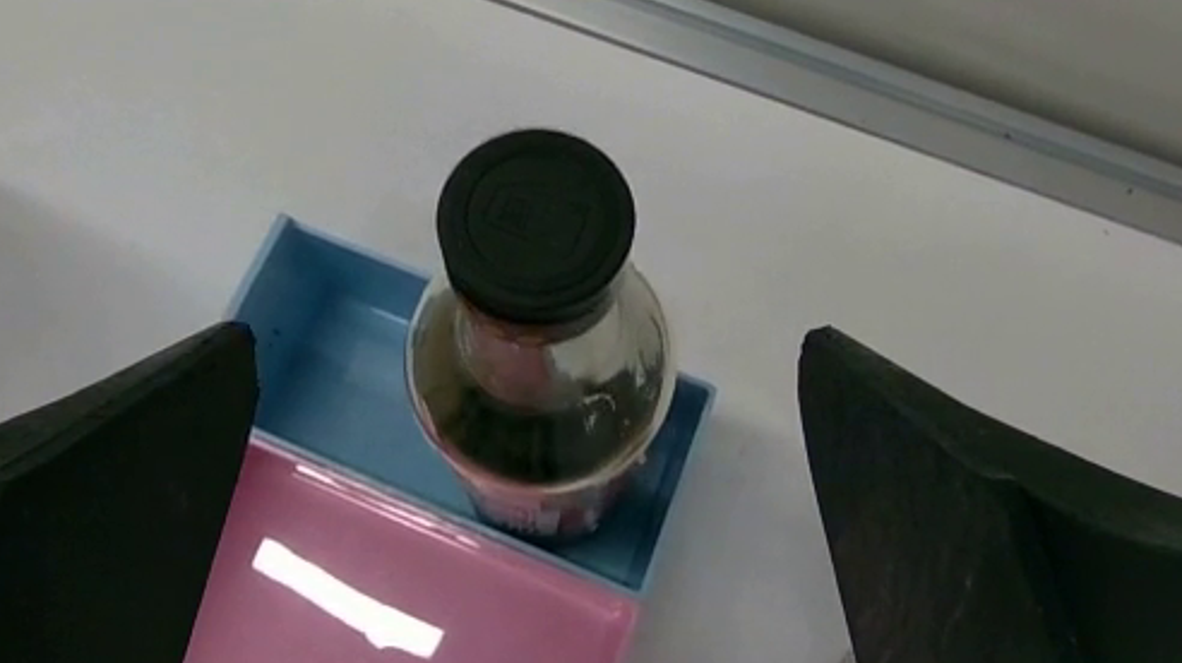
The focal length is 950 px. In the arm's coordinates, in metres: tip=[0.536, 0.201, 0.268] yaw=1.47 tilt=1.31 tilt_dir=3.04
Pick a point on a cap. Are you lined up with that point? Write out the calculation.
Cap: at (534, 210)
Spot straight below the gripper: (522, 352)
Error right in the image ≈ 0.002 m
Error up in the image ≈ 0.019 m
Image right, in the arm's axes = (cos(yaw), sin(yaw)) = (cos(1.47), sin(1.47)) = (0.101, 0.995)
Image up, in the arm's axes = (-sin(yaw), cos(yaw)) = (-0.995, 0.101)
Move = error right * image right + error up * image up = 0.002 * (0.101, 0.995) + 0.019 * (-0.995, 0.101) = (-0.019, 0.004) m
Goal = tip + move = (0.536, 0.201) + (-0.019, 0.004) = (0.517, 0.205) m
Distance to move = sqrt((-0.019)^2 + 0.004^2) = 0.019 m
Lined up (within 0.02 m)? 0.019 < 0.02, so yes
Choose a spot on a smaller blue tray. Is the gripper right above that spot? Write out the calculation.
Smaller blue tray: at (327, 306)
Spot straight below the gripper: (522, 352)
Error right in the image ≈ -0.089 m
Error up in the image ≈ 0.089 m
Image right, in the arm's axes = (cos(yaw), sin(yaw)) = (cos(1.47), sin(1.47)) = (0.101, 0.995)
Image up, in the arm's axes = (-sin(yaw), cos(yaw)) = (-0.995, 0.101)
Move = error right * image right + error up * image up = -0.089 * (0.101, 0.995) + 0.089 * (-0.995, 0.101) = (-0.098, -0.080) m
Goal = tip + move = (0.536, 0.201) + (-0.098, -0.080) = (0.438, 0.121) m
Distance to move = sqrt((-0.098)^2 + (-0.080)^2) = 0.127 m
Lined up (within 0.02 m)? 0.127 >= 0.02, so no
